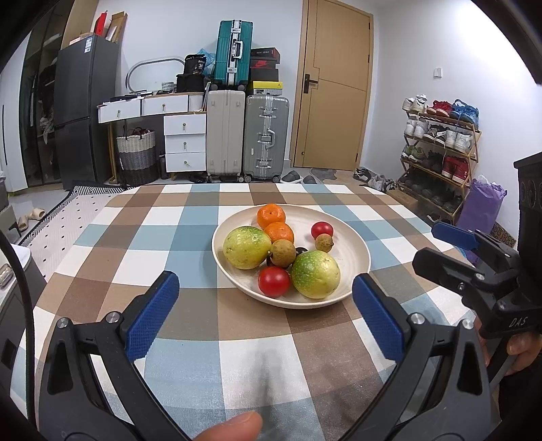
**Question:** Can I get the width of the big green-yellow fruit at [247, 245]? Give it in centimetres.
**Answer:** Roughly 5.5 cm.

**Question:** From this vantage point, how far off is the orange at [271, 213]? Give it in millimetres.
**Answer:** Roughly 338 mm.

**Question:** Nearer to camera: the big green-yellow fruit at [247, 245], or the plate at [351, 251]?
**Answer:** The big green-yellow fruit.

